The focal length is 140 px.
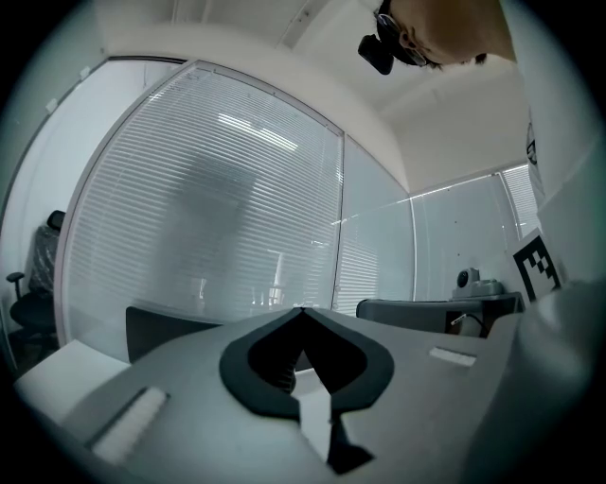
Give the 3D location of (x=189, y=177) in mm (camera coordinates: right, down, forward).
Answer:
(-417, -232, 419)

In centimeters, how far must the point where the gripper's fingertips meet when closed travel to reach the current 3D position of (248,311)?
47.9

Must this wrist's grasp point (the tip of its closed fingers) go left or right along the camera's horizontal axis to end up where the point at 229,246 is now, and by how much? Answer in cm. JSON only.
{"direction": "left", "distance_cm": 27.4}

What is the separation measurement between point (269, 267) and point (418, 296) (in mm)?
1597

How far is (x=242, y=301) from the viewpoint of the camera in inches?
18.86

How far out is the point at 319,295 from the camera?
65.2 centimetres

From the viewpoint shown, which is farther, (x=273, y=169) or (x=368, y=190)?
(x=368, y=190)

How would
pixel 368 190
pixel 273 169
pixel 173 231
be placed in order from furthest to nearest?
pixel 368 190
pixel 273 169
pixel 173 231

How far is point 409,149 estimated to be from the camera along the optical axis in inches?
61.22

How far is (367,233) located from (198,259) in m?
0.935

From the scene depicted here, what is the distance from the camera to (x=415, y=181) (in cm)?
147.0

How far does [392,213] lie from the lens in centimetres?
115.9

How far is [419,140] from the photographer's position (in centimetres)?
142.0

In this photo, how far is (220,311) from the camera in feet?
1.414

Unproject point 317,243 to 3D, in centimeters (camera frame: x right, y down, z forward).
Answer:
(6.9, 1.6, 68.6)

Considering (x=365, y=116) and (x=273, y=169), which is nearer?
(x=273, y=169)

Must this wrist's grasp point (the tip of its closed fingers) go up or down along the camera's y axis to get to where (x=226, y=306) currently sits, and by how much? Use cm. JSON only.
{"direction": "down", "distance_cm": 18.4}

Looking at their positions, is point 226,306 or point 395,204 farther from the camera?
point 395,204

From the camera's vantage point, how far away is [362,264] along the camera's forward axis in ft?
2.761

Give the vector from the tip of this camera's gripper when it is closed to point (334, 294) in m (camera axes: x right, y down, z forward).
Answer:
(0.153, 0.228, 0.591)

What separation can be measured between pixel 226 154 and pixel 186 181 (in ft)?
0.651

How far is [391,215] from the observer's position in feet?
3.754

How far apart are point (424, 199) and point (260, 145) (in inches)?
70.58

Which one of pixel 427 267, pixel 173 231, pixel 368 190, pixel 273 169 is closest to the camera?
pixel 173 231

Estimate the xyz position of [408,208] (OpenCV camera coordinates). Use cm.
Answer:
(122.0, -36.9, 142.3)

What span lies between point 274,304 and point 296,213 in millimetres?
409

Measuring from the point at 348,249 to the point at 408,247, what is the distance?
0.962 metres
